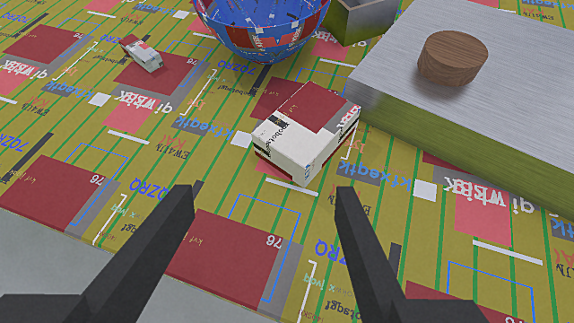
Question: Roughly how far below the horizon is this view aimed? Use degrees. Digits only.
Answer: 57

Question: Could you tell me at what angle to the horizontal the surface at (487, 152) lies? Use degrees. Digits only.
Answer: 90

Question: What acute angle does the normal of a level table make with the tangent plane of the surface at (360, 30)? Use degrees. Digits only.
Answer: 0

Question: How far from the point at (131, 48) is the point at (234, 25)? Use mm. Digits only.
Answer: 110

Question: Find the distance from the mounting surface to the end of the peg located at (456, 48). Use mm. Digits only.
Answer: 18

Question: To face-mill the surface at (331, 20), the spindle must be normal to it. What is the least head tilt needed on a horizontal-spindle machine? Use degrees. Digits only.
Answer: 0

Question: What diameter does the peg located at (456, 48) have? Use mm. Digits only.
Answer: 45

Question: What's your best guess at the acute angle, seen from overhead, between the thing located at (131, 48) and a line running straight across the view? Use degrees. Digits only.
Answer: 43

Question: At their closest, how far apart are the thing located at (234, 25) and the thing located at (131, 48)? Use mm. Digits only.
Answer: 59

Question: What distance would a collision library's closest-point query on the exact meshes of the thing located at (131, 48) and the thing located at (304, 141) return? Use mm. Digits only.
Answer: 154

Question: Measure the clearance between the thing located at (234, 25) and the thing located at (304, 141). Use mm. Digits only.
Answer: 39

